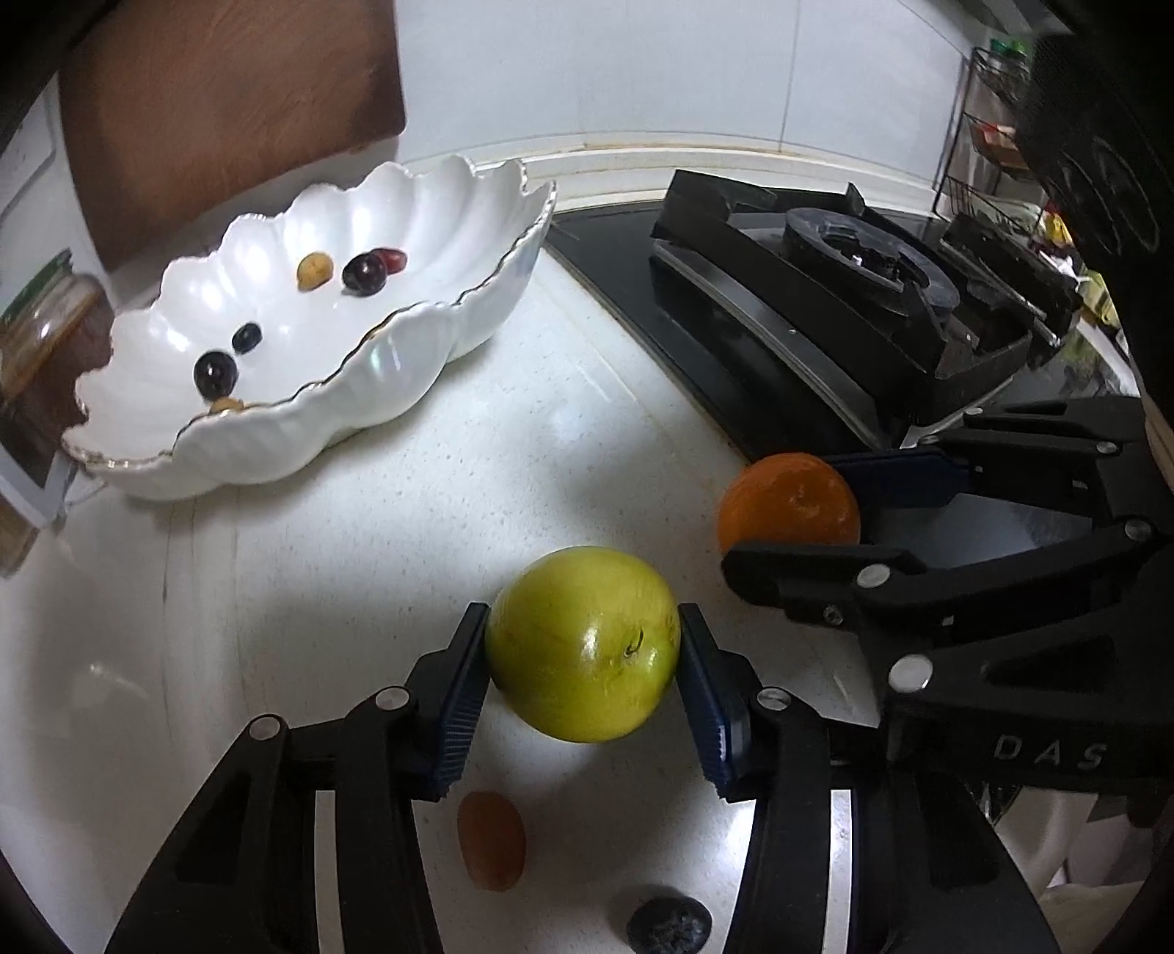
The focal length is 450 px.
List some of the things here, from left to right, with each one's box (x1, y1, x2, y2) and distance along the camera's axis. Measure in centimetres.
1. white scalloped bowl: [64, 156, 555, 500], 20.2 cm
2. dark blueberry: [194, 351, 238, 401], 17.7 cm
3. dark blueberry: [231, 322, 263, 355], 20.7 cm
4. yellow raisin: [296, 252, 333, 291], 23.7 cm
5. dark blueberry: [342, 252, 387, 296], 22.3 cm
6. dark blueberry: [372, 247, 407, 276], 24.2 cm
7. black gas stove: [547, 171, 1076, 459], 16.5 cm

